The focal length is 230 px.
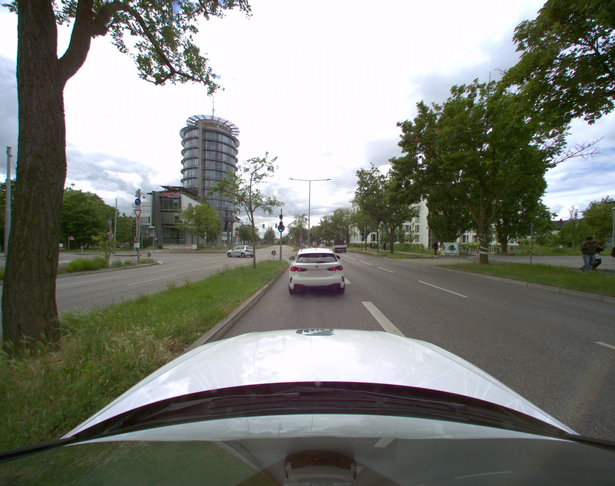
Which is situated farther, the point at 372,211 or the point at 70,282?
the point at 372,211

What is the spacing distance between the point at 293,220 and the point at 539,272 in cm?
6829

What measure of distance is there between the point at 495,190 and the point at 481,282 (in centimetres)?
833

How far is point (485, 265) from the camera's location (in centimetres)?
1191

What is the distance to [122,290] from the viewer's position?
27.2 ft

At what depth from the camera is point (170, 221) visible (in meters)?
61.7

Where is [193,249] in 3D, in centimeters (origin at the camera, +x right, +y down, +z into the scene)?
(-2738, 183, 5342)

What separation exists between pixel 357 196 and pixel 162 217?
182 ft

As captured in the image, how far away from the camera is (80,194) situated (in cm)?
4519

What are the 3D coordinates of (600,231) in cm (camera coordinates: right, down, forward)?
(5429, -185, 4326)

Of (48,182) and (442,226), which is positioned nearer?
(48,182)

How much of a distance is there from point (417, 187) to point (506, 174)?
501 cm

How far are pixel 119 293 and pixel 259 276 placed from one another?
15.0 feet

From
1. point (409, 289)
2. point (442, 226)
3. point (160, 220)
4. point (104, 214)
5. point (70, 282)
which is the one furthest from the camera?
point (160, 220)

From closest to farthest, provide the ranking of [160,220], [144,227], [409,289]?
[409,289] < [144,227] < [160,220]

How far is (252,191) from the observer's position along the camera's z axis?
39.4 feet

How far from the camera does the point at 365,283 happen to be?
9.14 meters

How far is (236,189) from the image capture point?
11.0m

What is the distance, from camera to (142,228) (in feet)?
63.6

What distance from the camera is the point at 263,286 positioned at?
8015 millimetres

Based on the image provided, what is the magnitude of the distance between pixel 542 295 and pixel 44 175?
35.5ft

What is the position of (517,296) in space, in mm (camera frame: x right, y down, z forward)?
(5861, 1540, 6561)

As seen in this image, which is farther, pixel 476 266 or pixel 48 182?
pixel 476 266
